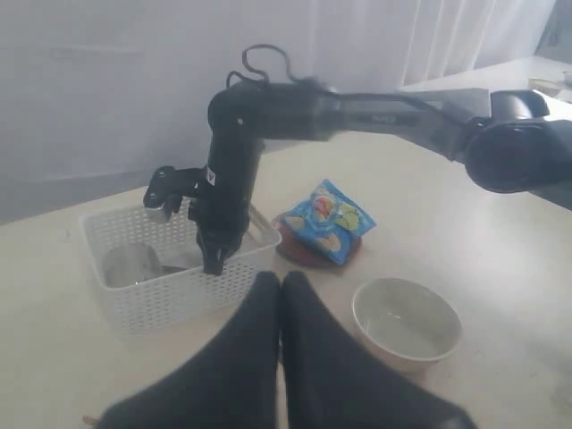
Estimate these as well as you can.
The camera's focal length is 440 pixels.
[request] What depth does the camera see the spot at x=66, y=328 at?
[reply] 20.5 in
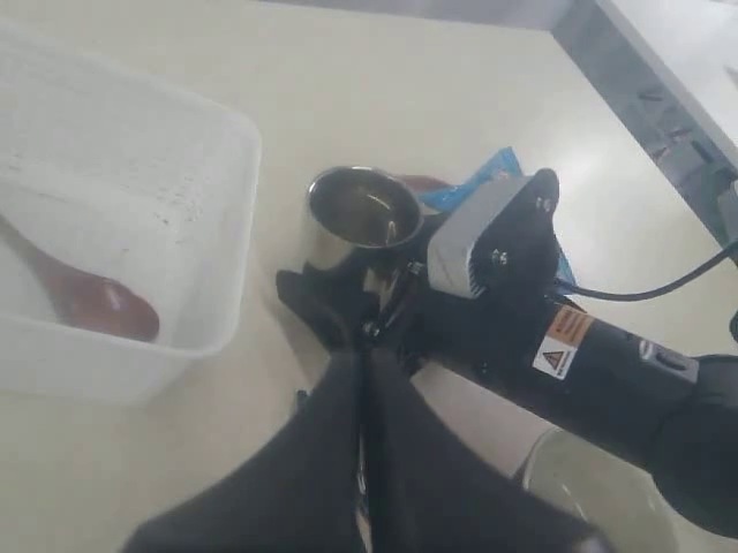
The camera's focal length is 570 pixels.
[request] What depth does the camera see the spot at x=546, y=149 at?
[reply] 28.9 in
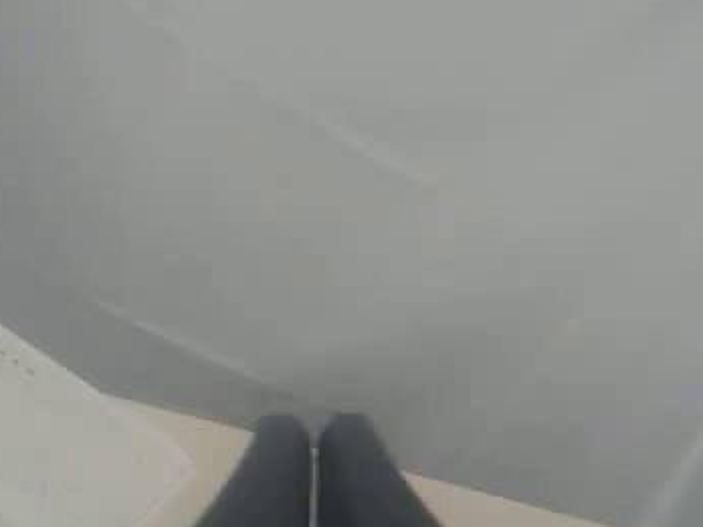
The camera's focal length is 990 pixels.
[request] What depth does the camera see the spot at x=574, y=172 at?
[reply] 42.2 in
